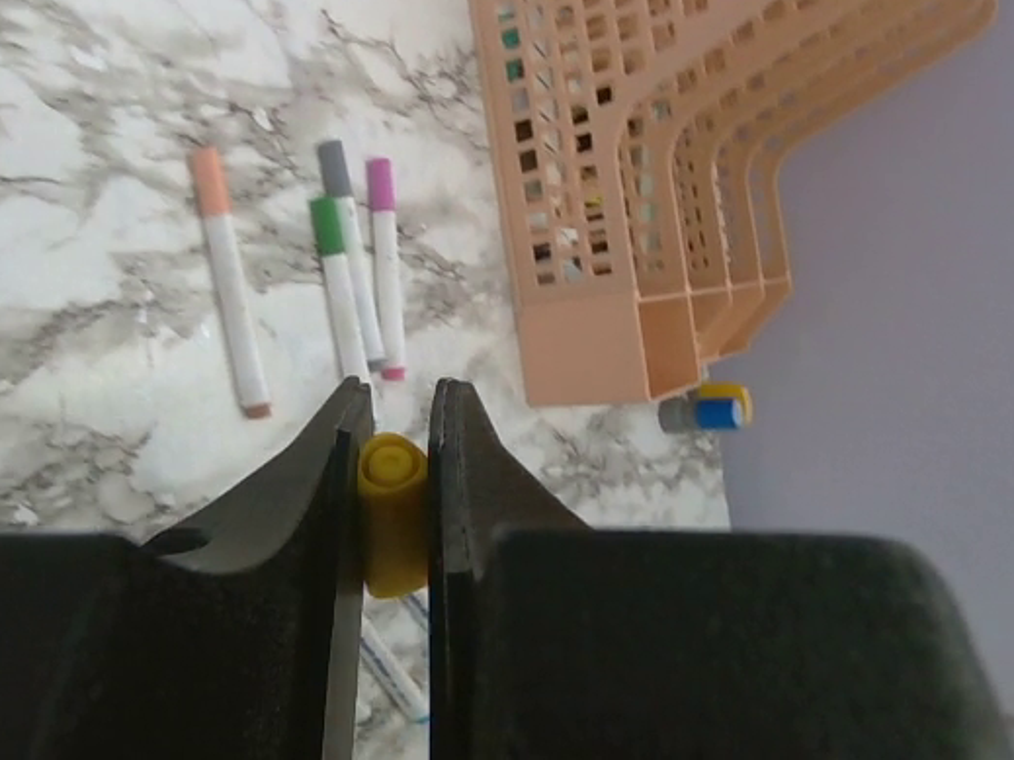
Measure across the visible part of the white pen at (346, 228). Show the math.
Real size ≈ 12.1 cm
Edges: (327, 141), (378, 368)
Size in pixels = √((378 - 327)² + (368 - 141)²) = 233 px
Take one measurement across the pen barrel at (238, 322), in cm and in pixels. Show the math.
Real size ≈ 8.9 cm
Edges: (217, 215), (256, 413)
Size in pixels = √((256 - 217)² + (413 - 215)²) = 202 px
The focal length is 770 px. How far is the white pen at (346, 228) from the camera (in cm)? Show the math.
Distance = focal length × real size / size in pixels = 770 × 12.1 / 233 = 40.0 cm
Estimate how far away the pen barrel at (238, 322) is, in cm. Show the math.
Distance = focal length × real size / size in pixels = 770 × 8.9 / 202 = 33.9 cm
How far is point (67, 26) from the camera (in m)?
0.31
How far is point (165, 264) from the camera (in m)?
0.33
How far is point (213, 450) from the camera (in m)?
0.33
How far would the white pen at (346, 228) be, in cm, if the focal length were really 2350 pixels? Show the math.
Distance = focal length × real size / size in pixels = 2350 × 12.1 / 233 = 122.0 cm
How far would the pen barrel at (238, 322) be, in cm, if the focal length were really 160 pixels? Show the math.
Distance = focal length × real size / size in pixels = 160 × 8.9 / 202 = 7.0 cm
